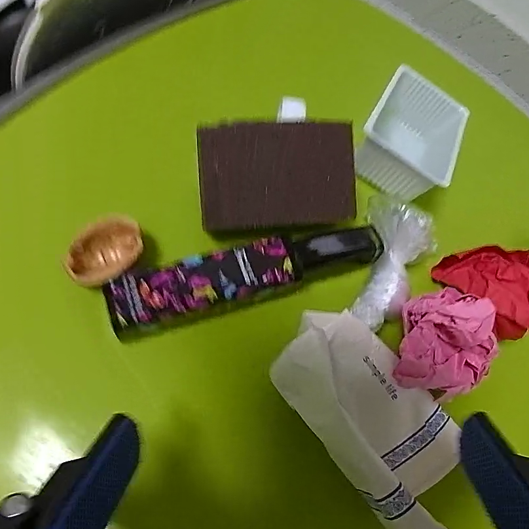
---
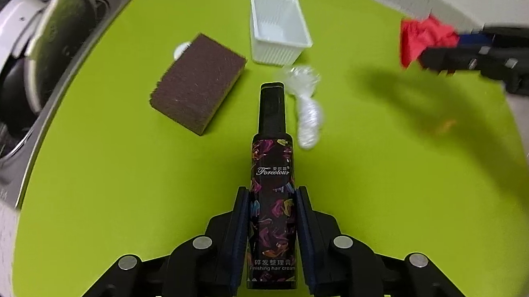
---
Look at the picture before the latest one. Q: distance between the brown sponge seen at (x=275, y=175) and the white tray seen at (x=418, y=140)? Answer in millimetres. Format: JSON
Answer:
{"answer_mm": 128}
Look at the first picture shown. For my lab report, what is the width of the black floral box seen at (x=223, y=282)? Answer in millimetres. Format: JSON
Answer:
{"answer_mm": 23}
